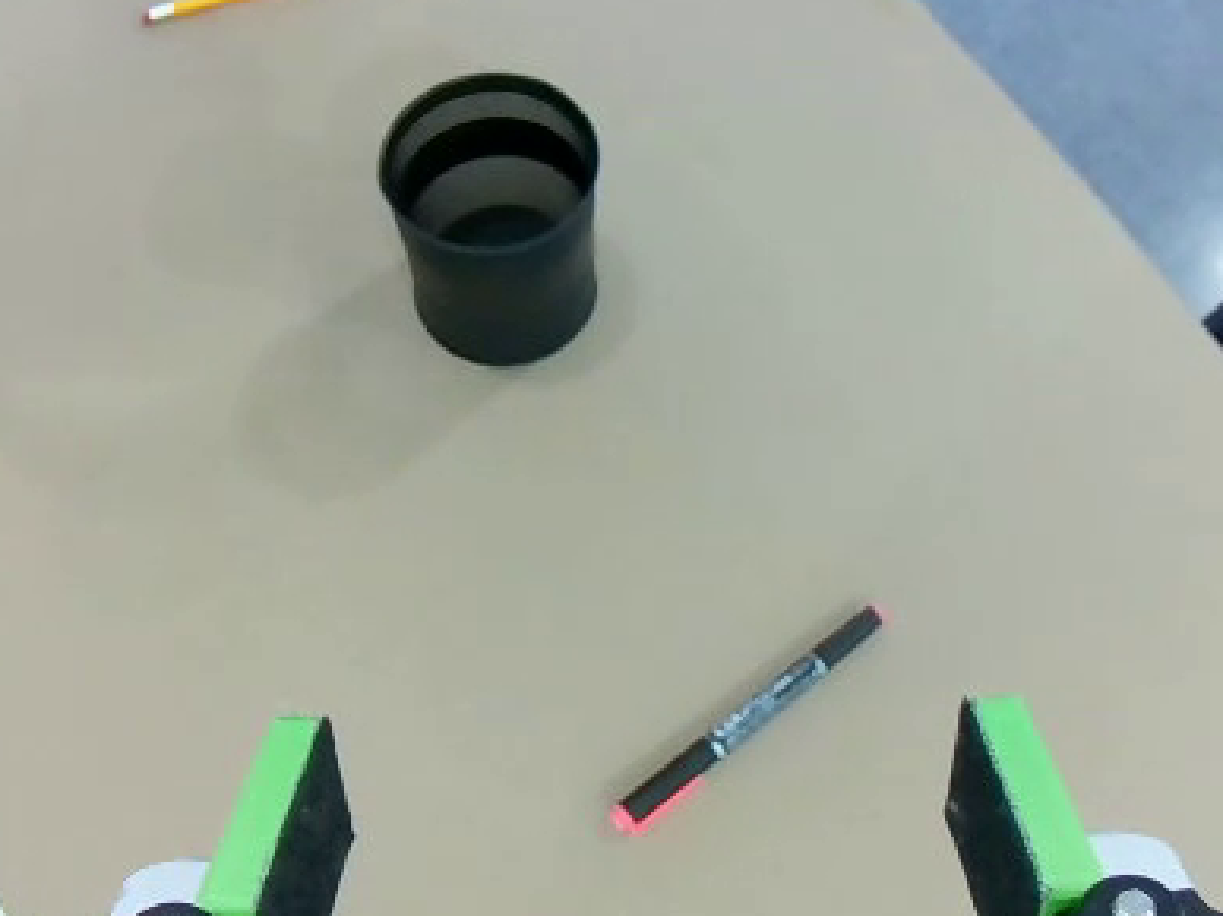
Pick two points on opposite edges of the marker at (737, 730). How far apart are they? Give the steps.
Actual size ≈ 13.5 cm
Edges: (617, 829), (881, 613)
Size in pixels = √((881 − 617)² + (829 − 613)²) = 341 px
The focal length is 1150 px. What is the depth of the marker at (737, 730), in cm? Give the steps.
Depth = focal length × actual size / size in pixels = 1150 × 13.5 / 341 = 45.5 cm
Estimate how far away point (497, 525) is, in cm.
46.6
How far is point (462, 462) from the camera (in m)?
0.476
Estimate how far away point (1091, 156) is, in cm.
173.1
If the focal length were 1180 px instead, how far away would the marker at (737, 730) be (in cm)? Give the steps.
Depth = focal length × actual size / size in pixels = 1180 × 13.5 / 341 = 46.7 cm
